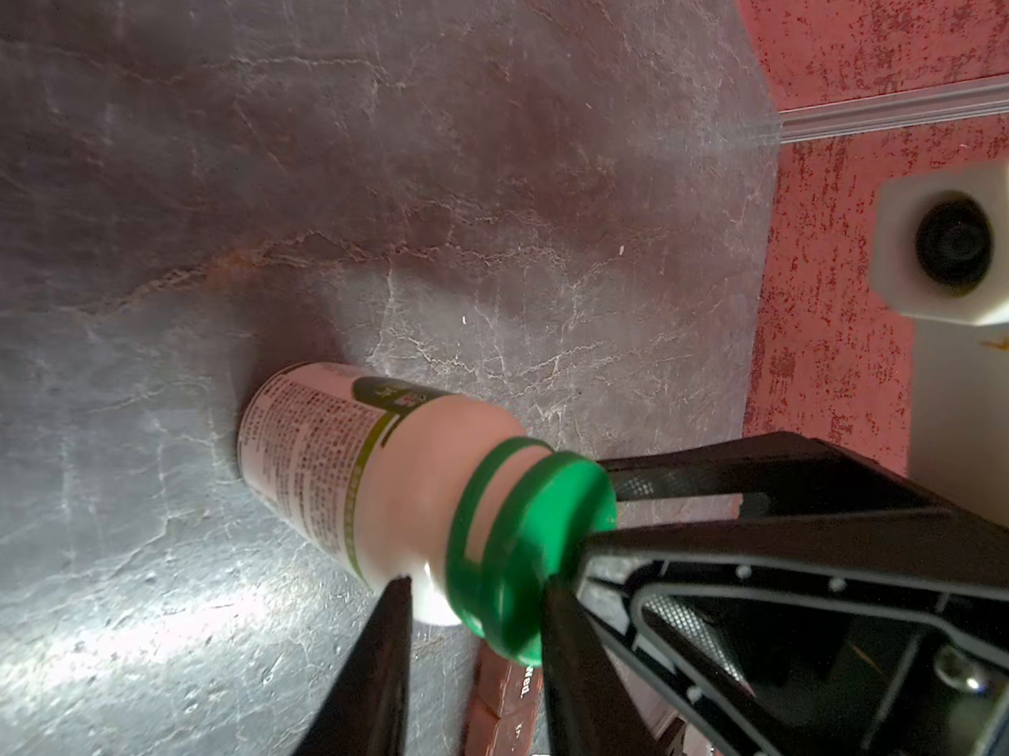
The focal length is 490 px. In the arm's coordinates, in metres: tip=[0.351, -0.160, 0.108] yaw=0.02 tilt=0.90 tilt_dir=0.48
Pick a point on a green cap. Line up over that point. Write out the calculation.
Green cap: pixel (560, 503)
Spot straight below the gripper: (472, 608)
Error right in the picture ≈ 0.014 m
Error up in the picture ≈ 0.019 m
Picture right, in the arm's axes = (cos(yaw), sin(yaw)) = (cos(0.02), sin(0.02)) = (1.000, 0.020)
Picture up, in the arm's axes = (-sin(yaw), cos(yaw)) = (-0.020, 1.000)
Move = error right · picture right + error up · picture up = 0.014 · (1.000, 0.020) + 0.019 · (-0.020, 1.000) = (0.014, 0.019) m
Target = tip + move = (0.351, -0.160) + (0.014, 0.019) = (0.365, -0.141) m
Length of the move = √(0.014² + 0.019²) = 0.024 m
Lined up before the move (within 0.02 m)? 0.024 ≥ 0.02, so no
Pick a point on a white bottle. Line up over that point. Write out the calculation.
White bottle: pixel (403, 473)
Spot straight below the gripper: (472, 608)
Error right in the picture ≈ 0.001 m
Error up in the picture ≈ 0.020 m
Picture right, in the arm's axes = (cos(yaw), sin(yaw)) = (cos(0.02), sin(0.02)) = (1.000, 0.020)
Picture up, in the arm's axes = (-sin(yaw), cos(yaw)) = (-0.020, 1.000)
Move = error right · picture right + error up · picture up = 0.001 · (1.000, 0.020) + 0.020 · (-0.020, 1.000) = (0.001, 0.020) m
Target = tip + move = (0.351, -0.160) + (0.001, 0.020) = (0.352, -0.140) m
Length of the move = √(0.001² + 0.020²) = 0.02002 m
Lined up before the move (within 0.02 m)? 0.02002 ≥ 0.02, so no
